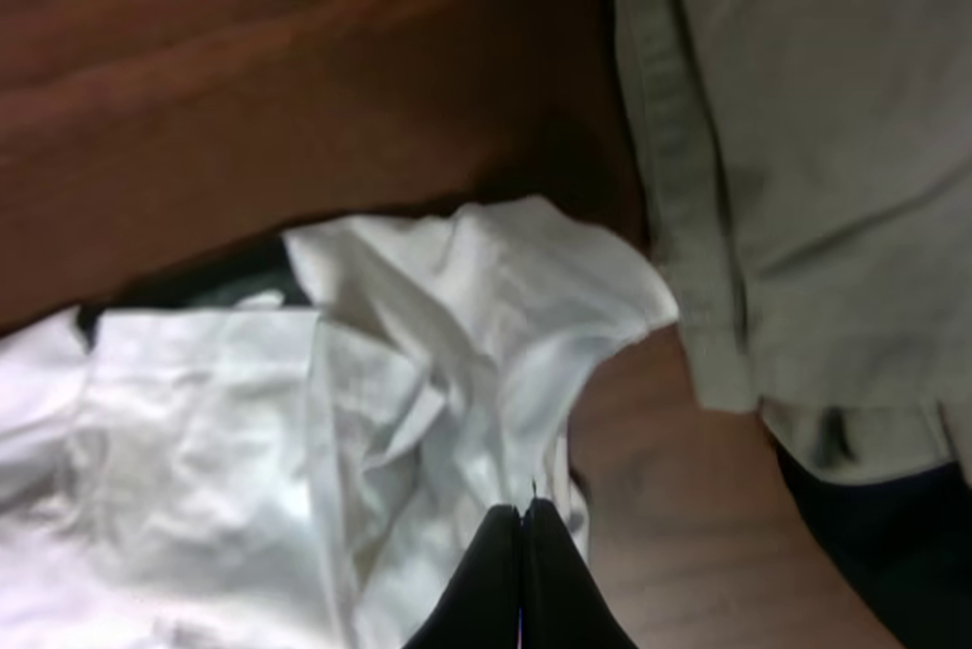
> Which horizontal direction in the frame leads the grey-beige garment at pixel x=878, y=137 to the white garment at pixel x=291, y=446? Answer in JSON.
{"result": "left"}
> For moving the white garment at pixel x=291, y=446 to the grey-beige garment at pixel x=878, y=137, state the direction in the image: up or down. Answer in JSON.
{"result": "up"}
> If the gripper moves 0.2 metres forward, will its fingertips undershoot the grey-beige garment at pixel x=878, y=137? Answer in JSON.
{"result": false}
